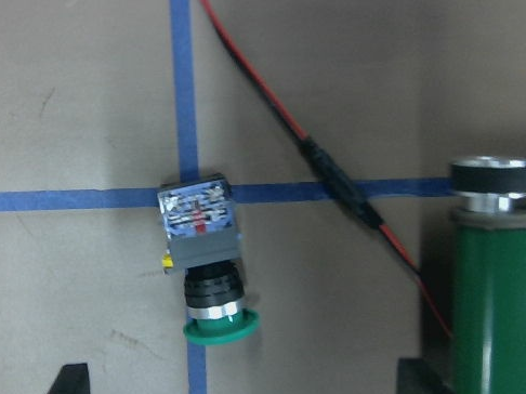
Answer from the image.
Hey, is the hand aimed at the black connector at (342, 187) to within about 40 millimetres? Write 1 for yes and 0 for no. -> 0
How much reach is still needed along the approach axis to get level with the black connector at (342, 187) (mm)? No need to be exact. Use a full sentence. -> Ignoring sideways offset, the black connector at (342, 187) is ahead of the fingertips along the approach axis by 103 millimetres.
